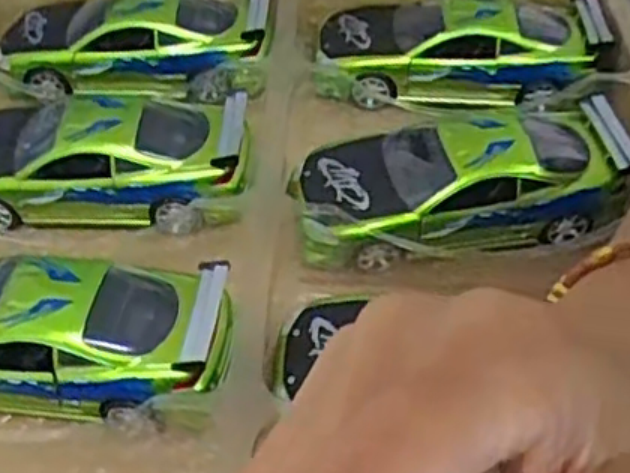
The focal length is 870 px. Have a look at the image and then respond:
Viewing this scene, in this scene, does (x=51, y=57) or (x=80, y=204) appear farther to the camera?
(x=51, y=57)

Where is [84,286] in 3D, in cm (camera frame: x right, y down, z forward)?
(-7.7, 1.7, 29.0)

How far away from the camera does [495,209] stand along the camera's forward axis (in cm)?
33.0

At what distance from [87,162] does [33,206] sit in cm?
3.2

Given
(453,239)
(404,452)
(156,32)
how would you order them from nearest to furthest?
(404,452), (453,239), (156,32)

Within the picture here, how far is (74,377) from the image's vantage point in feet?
0.915

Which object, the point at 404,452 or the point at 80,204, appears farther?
the point at 80,204

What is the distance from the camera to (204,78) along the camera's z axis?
39.7cm

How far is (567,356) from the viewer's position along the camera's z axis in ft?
0.465

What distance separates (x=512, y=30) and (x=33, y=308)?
239 millimetres

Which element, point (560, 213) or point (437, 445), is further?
point (560, 213)

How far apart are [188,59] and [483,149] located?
0.473ft

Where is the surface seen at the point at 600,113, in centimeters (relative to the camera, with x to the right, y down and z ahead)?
(11.6, -5.0, 35.7)

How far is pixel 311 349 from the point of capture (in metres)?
0.288

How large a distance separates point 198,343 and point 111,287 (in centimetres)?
4.2

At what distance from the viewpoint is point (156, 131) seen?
36.0 centimetres

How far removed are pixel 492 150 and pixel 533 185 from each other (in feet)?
0.066

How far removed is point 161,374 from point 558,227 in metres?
0.170

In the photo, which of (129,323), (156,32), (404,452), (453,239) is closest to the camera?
(404,452)

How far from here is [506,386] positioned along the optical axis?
0.436 ft

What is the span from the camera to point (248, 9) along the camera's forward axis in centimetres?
41.9

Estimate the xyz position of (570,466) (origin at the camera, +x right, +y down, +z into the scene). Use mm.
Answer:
(43, 39, 148)

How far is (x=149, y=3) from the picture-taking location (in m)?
0.400
